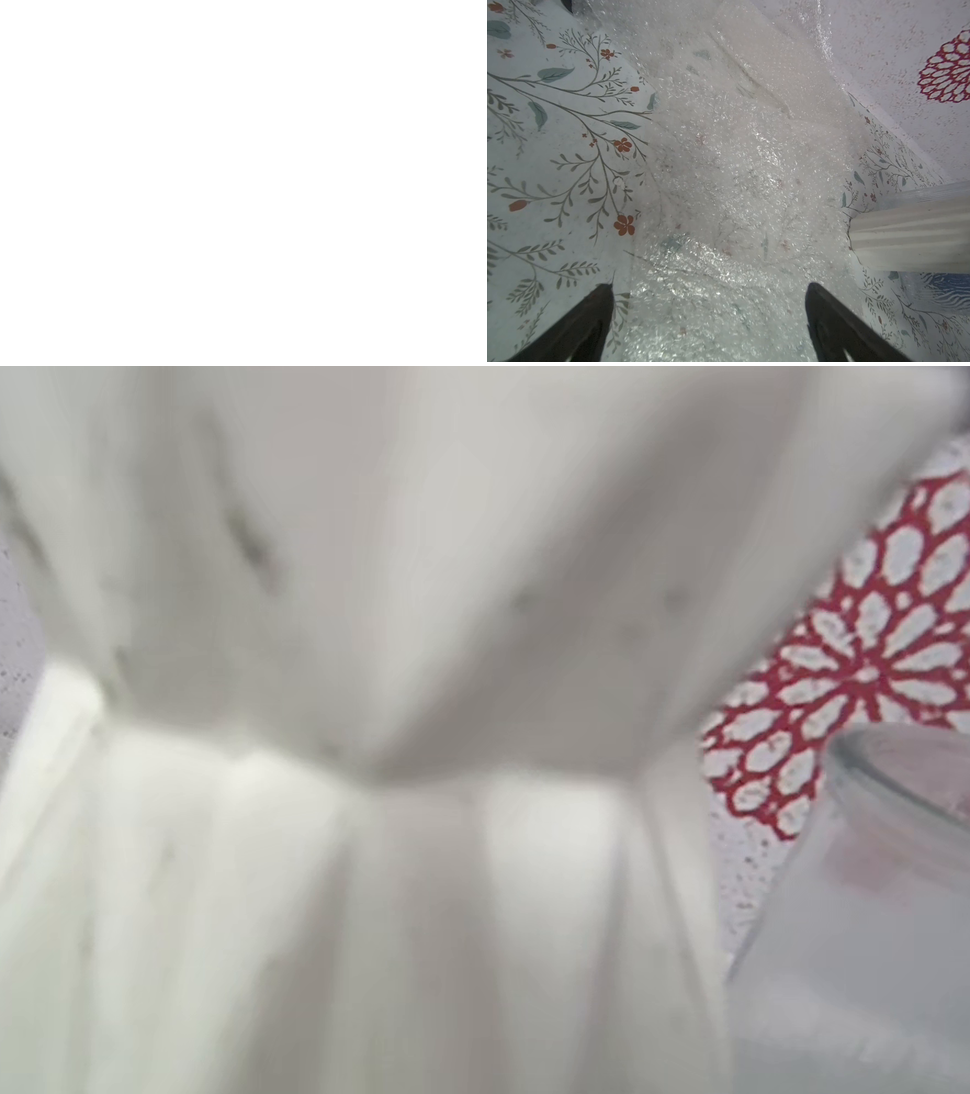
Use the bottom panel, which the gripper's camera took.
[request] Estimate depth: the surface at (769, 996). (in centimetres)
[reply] 13.9 cm.
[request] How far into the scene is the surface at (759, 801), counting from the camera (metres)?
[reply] Approximately 0.438 m.
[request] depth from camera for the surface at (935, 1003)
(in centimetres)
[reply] Roughly 11.7 cm from the viewpoint.
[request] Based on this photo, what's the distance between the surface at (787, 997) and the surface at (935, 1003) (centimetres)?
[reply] Best guess: 2.2 cm.
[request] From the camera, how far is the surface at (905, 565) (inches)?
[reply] Its depth is about 15.7 in.
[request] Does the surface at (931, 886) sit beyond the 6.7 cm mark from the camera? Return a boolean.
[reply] true
